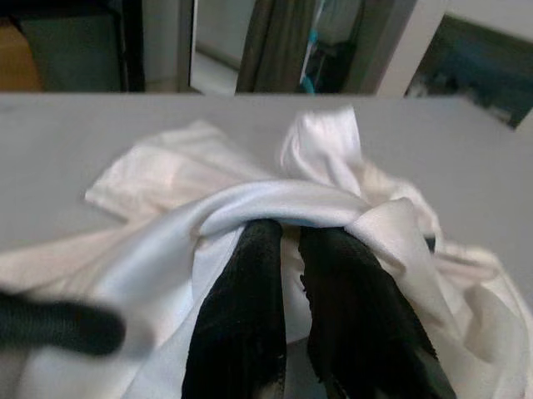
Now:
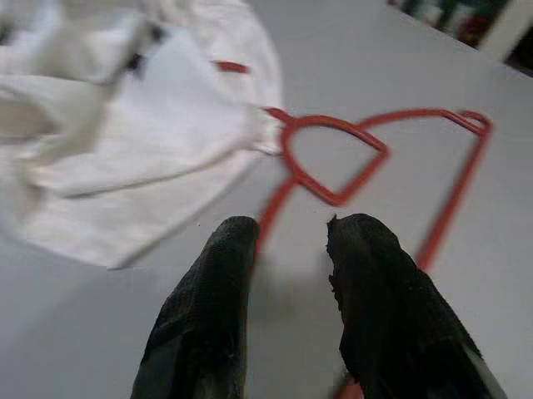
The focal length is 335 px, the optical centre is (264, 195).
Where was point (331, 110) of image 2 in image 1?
out of view
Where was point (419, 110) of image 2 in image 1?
out of view
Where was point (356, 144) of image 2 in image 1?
out of view
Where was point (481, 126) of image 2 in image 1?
out of view
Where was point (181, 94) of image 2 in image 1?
out of view
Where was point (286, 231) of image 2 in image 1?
out of view
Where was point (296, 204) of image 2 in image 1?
out of view
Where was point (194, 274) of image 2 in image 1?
on the gripper
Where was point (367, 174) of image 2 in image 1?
out of view
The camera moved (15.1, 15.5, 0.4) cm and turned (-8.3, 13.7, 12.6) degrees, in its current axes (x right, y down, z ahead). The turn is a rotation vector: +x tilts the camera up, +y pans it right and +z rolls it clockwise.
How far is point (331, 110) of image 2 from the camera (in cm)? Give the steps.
Same point in image 1: out of view, so can't triangulate
Depth ~ 26.4 cm
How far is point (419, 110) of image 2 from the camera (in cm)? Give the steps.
Same point in image 1: out of view, so can't triangulate
Depth ~ 29.5 cm
